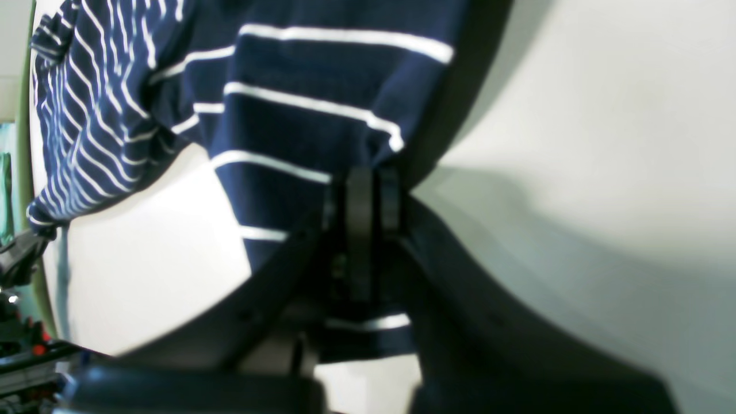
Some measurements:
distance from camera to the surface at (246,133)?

134mm

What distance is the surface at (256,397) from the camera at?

42mm

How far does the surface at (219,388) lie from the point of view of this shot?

43mm

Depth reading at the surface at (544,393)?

43mm

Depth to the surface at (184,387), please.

43mm

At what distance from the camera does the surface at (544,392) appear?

43mm

